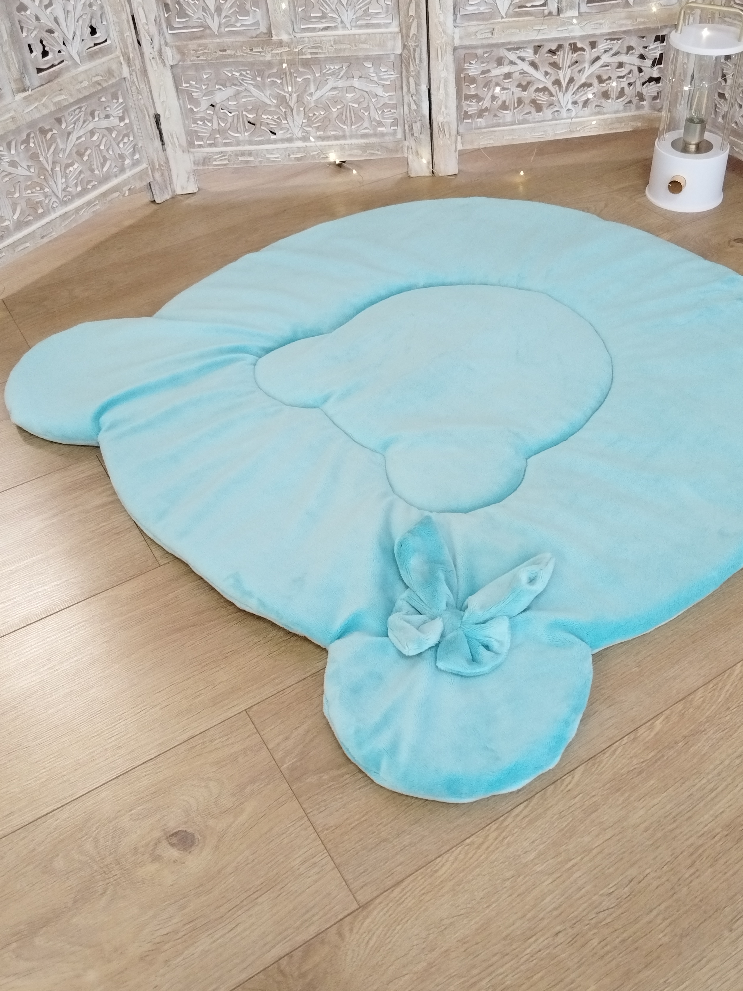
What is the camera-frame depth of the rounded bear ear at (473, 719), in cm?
84.2
